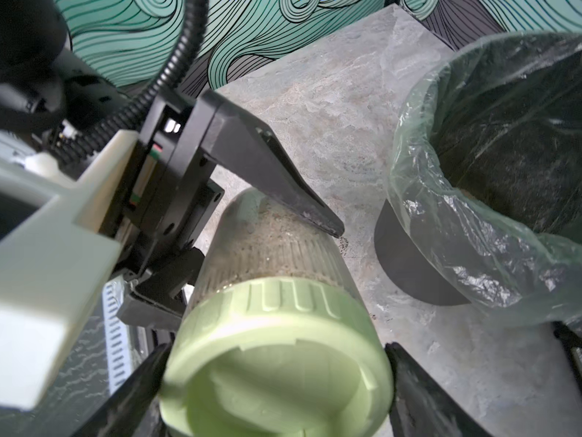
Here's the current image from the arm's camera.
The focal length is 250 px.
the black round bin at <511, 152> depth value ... 300 millimeters
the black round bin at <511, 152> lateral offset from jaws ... right by 284 millimeters
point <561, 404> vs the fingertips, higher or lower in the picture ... lower
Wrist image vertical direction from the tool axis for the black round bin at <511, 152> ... up
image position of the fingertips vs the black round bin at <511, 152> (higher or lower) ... lower
